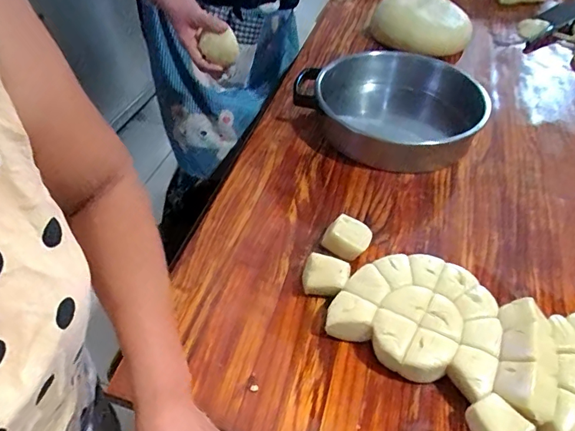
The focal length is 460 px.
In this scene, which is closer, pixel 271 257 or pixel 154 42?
pixel 271 257

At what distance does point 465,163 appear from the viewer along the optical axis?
863 millimetres

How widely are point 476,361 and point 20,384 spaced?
18.40 inches

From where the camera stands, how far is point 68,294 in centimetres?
29.2

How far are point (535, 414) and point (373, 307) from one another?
0.206 meters

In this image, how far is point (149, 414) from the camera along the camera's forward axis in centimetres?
36.9

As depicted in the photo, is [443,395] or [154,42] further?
[154,42]

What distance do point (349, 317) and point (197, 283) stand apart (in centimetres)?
22.5

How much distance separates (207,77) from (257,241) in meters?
0.442

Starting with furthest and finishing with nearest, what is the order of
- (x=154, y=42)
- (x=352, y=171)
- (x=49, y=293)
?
(x=154, y=42) → (x=352, y=171) → (x=49, y=293)

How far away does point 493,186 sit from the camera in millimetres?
834

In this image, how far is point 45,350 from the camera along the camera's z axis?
0.275 meters

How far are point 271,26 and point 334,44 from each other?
21.2 cm

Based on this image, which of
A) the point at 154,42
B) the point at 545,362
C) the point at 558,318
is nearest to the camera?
the point at 545,362

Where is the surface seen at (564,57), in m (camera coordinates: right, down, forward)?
(0.719, -0.409, 1.191)

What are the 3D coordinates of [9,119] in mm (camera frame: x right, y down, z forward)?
(-145, -50, 239)

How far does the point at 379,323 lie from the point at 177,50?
681 millimetres

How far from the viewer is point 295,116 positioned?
3.137 ft

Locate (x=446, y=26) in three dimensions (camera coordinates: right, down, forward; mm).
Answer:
(410, -487, 1181)

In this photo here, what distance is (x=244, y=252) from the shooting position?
69.0 centimetres

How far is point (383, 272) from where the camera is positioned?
2.055 ft

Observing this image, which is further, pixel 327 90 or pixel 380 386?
pixel 327 90

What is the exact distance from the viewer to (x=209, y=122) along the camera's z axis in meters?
1.011
